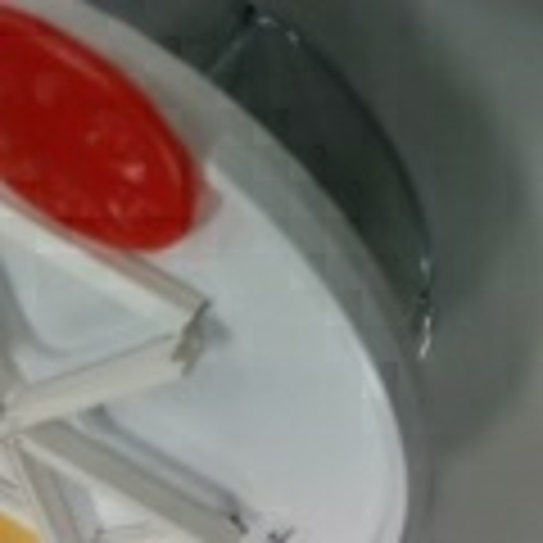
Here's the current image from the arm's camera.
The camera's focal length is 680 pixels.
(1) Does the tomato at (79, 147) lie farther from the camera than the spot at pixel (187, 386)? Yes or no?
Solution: No
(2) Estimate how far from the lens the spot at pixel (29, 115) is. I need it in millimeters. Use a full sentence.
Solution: The z-distance from the camera to the spot at pixel (29, 115) is 159 mm.
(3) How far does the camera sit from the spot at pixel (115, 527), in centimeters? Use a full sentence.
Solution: The distance between the lens and the spot at pixel (115, 527) is 28.2 cm.
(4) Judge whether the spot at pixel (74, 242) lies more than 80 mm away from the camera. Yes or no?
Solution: Yes
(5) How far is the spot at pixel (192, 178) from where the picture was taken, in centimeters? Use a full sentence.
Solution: From the lens, the spot at pixel (192, 178) is about 15.1 cm away.
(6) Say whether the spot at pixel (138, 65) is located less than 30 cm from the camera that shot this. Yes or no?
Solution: Yes
